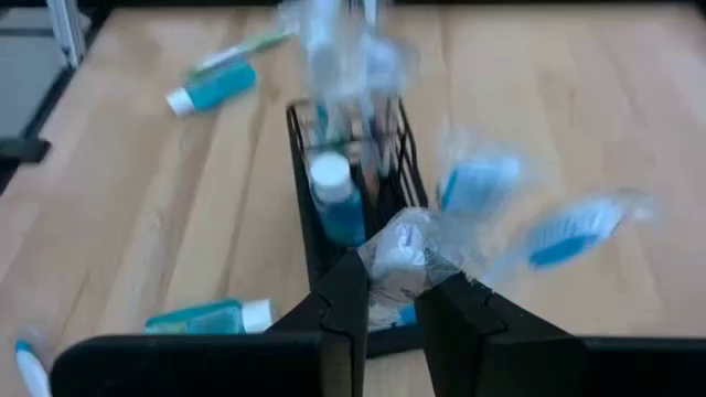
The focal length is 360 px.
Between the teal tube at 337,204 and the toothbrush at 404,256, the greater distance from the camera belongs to the teal tube.
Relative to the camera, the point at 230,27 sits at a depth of 43.1 centimetres.
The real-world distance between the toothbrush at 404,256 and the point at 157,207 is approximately 29.6 centimetres.
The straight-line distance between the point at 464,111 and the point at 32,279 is 40.9 centimetres.
